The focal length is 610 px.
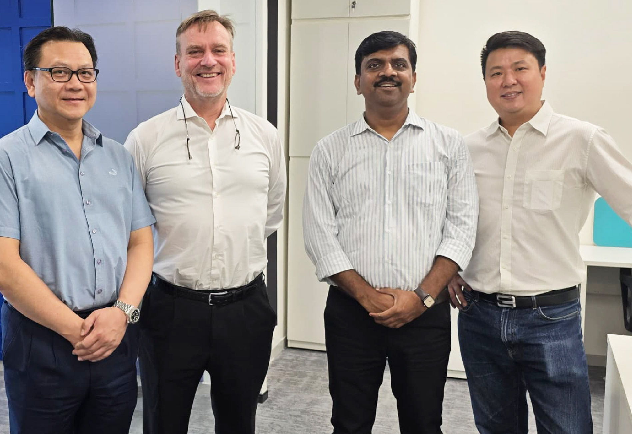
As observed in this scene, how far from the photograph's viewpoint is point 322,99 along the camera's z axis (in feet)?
12.5

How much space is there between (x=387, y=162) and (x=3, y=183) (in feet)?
3.61

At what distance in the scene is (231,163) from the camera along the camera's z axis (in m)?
1.98

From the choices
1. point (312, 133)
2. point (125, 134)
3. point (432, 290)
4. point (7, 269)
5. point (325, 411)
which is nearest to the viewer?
point (7, 269)

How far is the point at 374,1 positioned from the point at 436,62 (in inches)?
23.4

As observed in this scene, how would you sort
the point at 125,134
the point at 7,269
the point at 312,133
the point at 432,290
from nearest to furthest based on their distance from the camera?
the point at 7,269 < the point at 432,290 < the point at 125,134 < the point at 312,133

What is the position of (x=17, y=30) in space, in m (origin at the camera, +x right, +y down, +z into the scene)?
(-1.71, -1.06, 3.47)

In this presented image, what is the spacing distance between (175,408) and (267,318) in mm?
400

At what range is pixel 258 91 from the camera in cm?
291

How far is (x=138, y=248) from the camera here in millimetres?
1765

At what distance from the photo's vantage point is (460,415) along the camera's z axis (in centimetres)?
320

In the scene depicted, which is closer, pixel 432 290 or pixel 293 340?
pixel 432 290

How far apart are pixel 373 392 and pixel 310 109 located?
7.40ft

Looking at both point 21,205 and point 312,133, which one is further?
point 312,133

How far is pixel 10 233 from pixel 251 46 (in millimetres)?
1692

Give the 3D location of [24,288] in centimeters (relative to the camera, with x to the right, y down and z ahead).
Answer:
(-72, 17, 149)

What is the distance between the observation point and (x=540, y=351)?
1823 millimetres

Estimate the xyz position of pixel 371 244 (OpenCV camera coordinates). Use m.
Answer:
(0.17, 0.09, 1.92)

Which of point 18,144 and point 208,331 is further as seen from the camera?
point 208,331

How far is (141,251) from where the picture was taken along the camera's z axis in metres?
1.76

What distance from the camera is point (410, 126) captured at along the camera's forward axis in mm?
1995

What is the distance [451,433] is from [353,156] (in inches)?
66.7

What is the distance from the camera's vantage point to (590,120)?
3737 mm
